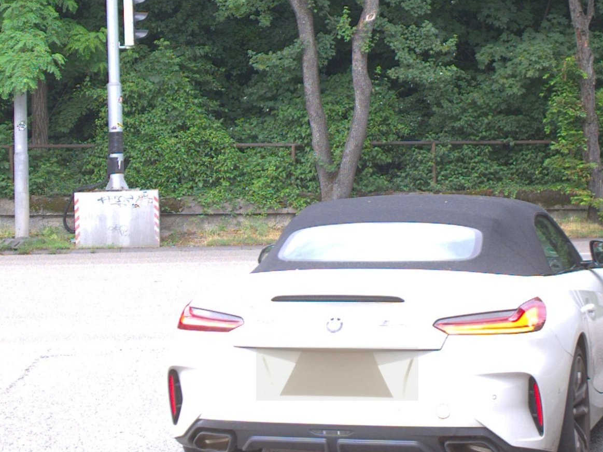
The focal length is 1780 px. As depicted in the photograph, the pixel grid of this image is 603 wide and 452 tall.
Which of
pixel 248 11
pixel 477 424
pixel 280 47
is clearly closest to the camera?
pixel 477 424

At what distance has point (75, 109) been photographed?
34.1 meters

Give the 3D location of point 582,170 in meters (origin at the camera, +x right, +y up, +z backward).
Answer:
(4.81, 0.94, -30.74)

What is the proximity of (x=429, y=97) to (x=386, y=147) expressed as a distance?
1.49 metres

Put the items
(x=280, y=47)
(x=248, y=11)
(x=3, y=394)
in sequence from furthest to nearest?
1. (x=280, y=47)
2. (x=248, y=11)
3. (x=3, y=394)

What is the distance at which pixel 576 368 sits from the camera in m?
7.56

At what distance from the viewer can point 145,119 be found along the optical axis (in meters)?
31.6

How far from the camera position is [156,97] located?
31.7 metres

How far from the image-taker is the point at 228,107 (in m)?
33.3

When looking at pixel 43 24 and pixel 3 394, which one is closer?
pixel 3 394

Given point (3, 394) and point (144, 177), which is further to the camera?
point (144, 177)

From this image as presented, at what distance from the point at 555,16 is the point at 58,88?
9.59m

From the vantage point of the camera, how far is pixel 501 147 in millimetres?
32187

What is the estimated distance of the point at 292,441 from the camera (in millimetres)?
7290

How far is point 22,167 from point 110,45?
8.77 ft

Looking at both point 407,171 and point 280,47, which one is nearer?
point 407,171

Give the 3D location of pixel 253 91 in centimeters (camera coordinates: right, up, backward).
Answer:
(-94, 265, -3515)

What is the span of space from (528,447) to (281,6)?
24.6 m

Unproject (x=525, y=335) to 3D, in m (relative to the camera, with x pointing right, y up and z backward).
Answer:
(0.93, -0.46, -7.46)

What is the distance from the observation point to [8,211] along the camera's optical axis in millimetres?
31085

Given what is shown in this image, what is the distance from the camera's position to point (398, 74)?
34199mm

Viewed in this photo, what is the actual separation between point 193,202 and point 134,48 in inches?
119

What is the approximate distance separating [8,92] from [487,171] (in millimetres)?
8718
